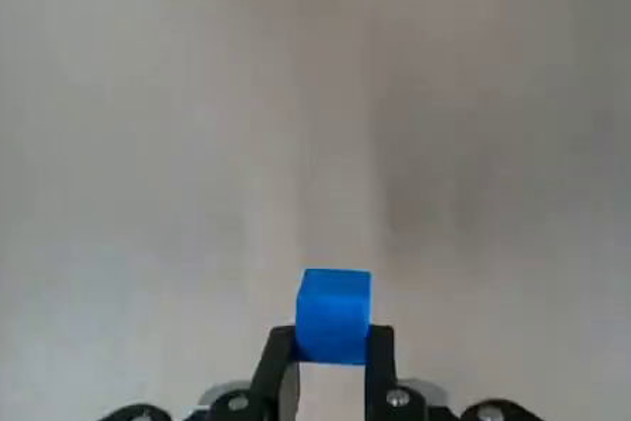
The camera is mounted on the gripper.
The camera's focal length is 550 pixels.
the small blue cube real width:
0.018 m
